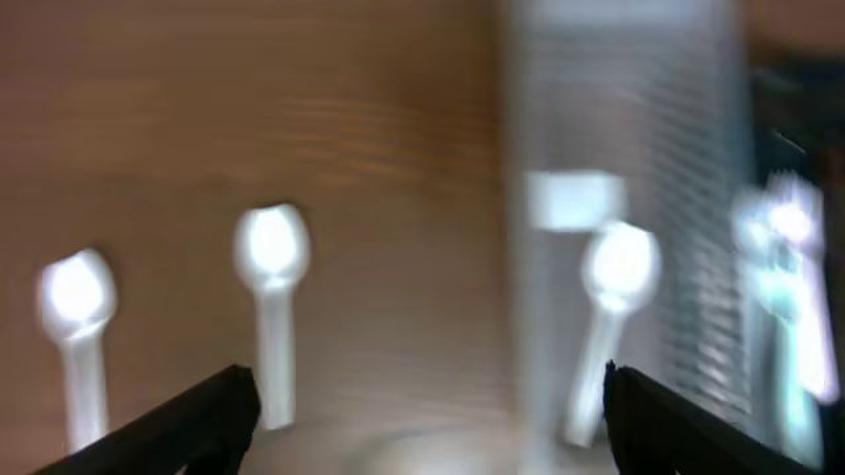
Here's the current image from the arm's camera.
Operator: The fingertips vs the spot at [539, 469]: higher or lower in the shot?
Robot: higher
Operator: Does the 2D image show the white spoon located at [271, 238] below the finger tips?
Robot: no
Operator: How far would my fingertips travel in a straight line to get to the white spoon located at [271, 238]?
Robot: 10.9 inches
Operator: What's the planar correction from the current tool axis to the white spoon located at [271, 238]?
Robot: 4.8 inches to the left; 3.1 inches down
